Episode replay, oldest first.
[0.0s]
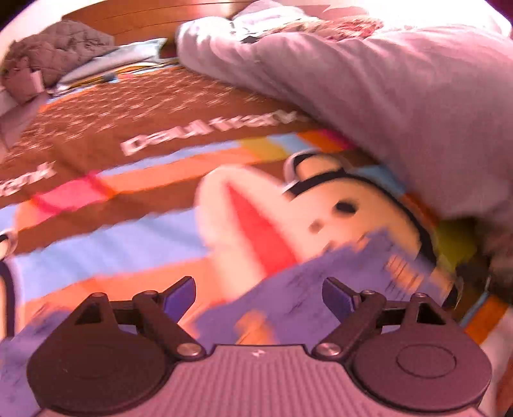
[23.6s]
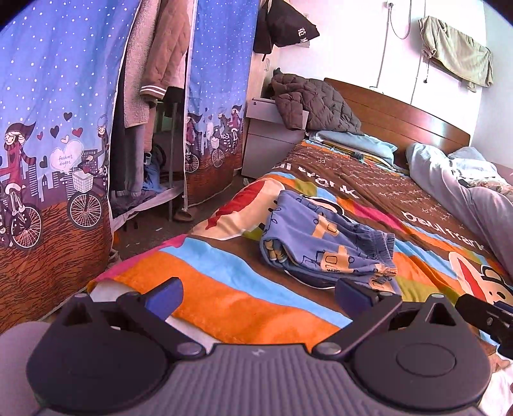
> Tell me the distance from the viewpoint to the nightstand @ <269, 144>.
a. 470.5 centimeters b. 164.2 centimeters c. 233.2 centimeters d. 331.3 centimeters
b
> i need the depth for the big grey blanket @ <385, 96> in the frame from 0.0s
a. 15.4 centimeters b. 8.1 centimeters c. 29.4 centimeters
c
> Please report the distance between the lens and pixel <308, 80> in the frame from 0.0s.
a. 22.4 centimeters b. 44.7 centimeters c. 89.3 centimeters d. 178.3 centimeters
b
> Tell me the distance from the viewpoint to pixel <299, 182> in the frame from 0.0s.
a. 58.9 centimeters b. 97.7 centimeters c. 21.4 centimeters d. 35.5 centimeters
d
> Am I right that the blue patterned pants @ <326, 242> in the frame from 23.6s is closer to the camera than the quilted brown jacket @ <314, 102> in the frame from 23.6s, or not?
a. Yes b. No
a
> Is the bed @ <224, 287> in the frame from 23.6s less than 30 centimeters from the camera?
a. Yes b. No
a
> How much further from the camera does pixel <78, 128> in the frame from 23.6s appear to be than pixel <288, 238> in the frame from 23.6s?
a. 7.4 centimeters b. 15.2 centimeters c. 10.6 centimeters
c
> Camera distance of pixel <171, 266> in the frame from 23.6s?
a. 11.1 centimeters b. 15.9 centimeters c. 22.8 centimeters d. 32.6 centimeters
c
